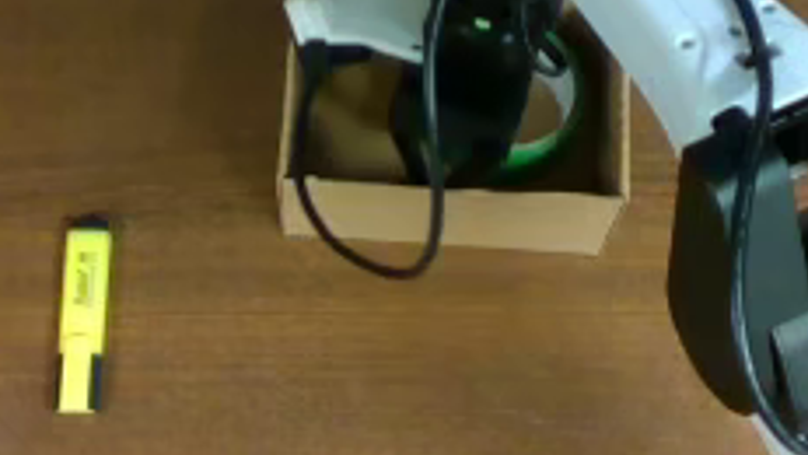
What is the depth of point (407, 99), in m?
0.80
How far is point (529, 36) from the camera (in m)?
0.80
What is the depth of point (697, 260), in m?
0.59
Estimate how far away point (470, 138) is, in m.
0.82
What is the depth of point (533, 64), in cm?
83.1
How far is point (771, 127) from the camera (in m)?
0.57
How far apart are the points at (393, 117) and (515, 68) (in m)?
0.07
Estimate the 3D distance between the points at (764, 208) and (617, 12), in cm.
11.5
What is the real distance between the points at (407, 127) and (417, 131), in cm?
0.6
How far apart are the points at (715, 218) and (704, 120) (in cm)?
3.7
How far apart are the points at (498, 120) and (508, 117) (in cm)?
0.7
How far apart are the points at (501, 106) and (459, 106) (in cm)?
2.2
